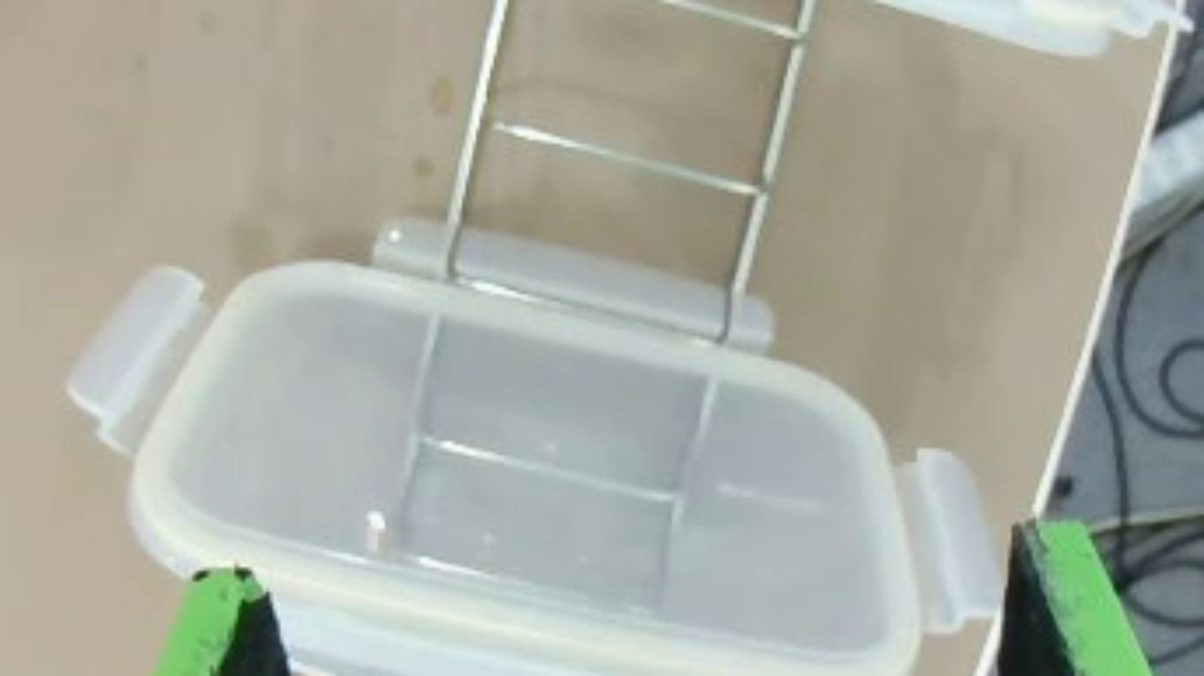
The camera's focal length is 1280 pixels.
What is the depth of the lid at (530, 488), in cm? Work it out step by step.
Physical size ≈ 18.5 cm
Endpoints: (162, 406), (910, 574)
Apparent size = √((910 - 162)² + (574 - 406)²) = 767 px
Depth = focal length · physical size / apparent size = 1280 · 18.5 / 767 = 30.9 cm
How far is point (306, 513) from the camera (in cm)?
27.1
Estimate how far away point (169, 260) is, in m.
0.391
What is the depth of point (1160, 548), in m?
1.437
